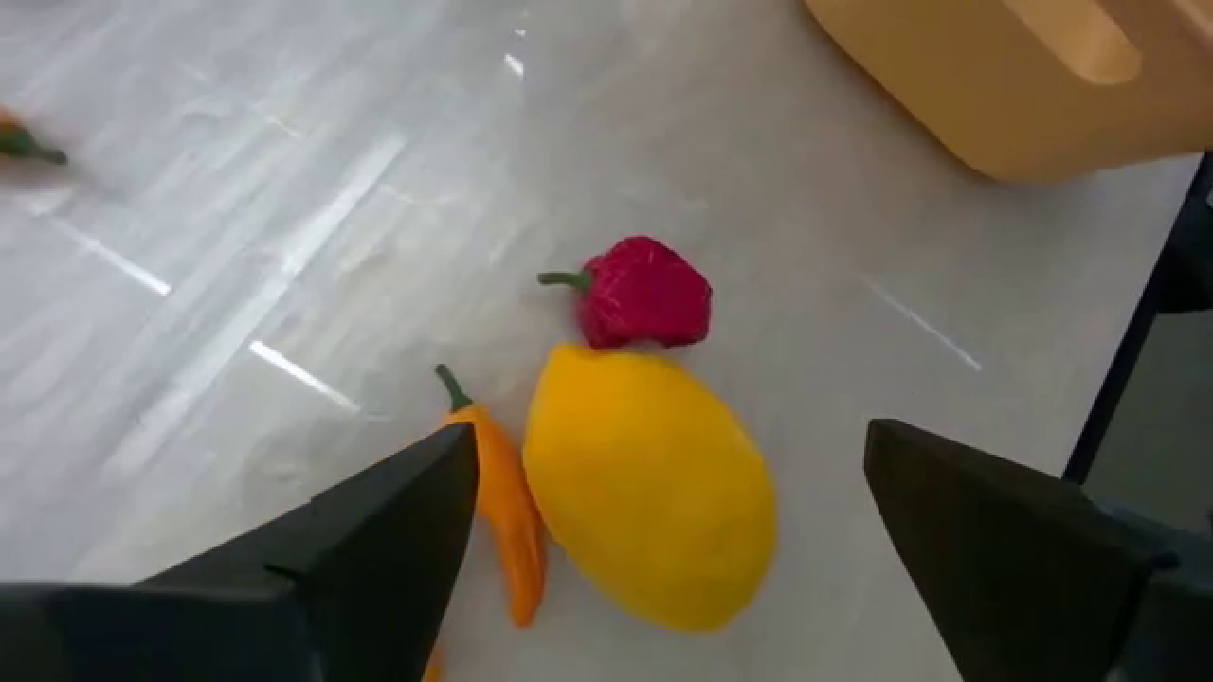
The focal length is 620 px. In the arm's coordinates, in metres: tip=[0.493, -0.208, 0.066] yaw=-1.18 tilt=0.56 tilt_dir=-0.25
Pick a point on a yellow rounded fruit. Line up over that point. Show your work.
Yellow rounded fruit: pixel (641, 457)
Spot straight below the gripper: (645, 449)
Gap right in the image ≈ -0.001 m
Gap up in the image ≈ -0.002 m
Image right, in the arm's axes = (cos(yaw), sin(yaw)) = (cos(-1.18), sin(-1.18)) = (0.381, -0.925)
Image up, in the arm's axes = (-sin(yaw), cos(yaw)) = (0.925, 0.381)
Move = gap right · image right + gap up · image up = -0.001 · (0.381, -0.925) + (-0.002) · (0.925, 0.381) = (-0.002, 0.000) m
Target = tip + move = (0.493, -0.208) + (-0.002, 0.000) = (0.491, -0.208) m
Distance to move = √((-0.002)² + 0.000²) = 0.002 m
Lined up before the move (within 0.02 m)? 0.002 < 0.02, so yes
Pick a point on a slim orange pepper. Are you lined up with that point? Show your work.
Slim orange pepper: pixel (506, 508)
Spot straight below the gripper: (645, 449)
Gap right in the image ≈ -0.020 m
Gap up in the image ≈ -0.015 m
Image right, in the arm's axes = (cos(yaw), sin(yaw)) = (cos(-1.18), sin(-1.18)) = (0.381, -0.925)
Image up, in the arm's axes = (-sin(yaw), cos(yaw)) = (0.925, 0.381)
Move = gap right · image right + gap up · image up = -0.020 · (0.381, -0.925) + (-0.015) · (0.925, 0.381) = (-0.021, 0.013) m
Target = tip + move = (0.493, -0.208) + (-0.021, 0.013) = (0.472, -0.195) m
Distance to move = √((-0.021)² + 0.013²) = 0.025 m
Lined up (within 0.02 m)? 0.025 ≥ 0.02, so no
